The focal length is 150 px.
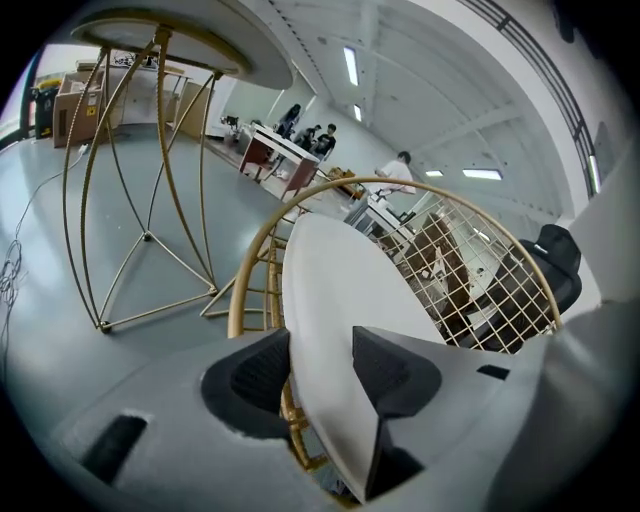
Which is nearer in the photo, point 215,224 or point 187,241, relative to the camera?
point 187,241

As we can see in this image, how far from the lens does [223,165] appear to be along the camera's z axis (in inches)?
47.01

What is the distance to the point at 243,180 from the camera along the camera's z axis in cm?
120.8

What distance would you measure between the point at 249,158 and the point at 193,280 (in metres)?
1.339

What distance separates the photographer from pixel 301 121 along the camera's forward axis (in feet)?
15.106

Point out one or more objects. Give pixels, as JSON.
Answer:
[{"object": "chair", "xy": [245, 291]}, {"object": "cushion", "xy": [331, 291]}]

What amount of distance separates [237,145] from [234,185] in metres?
2.803

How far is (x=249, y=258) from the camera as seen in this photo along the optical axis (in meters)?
0.152

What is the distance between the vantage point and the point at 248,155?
1223 mm

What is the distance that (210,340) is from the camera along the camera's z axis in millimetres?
388

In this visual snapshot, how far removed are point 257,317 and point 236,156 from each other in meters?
2.971

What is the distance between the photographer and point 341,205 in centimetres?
382.5

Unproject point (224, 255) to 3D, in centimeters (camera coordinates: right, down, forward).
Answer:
(-45.3, 0.3, 64.0)

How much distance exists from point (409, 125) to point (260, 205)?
14.089 feet

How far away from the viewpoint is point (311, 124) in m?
4.634

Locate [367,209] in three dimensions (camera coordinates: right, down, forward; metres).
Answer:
(0.382, -0.373, 1.178)

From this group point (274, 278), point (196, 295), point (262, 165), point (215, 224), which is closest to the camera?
point (274, 278)

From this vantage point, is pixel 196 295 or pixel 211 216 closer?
pixel 196 295
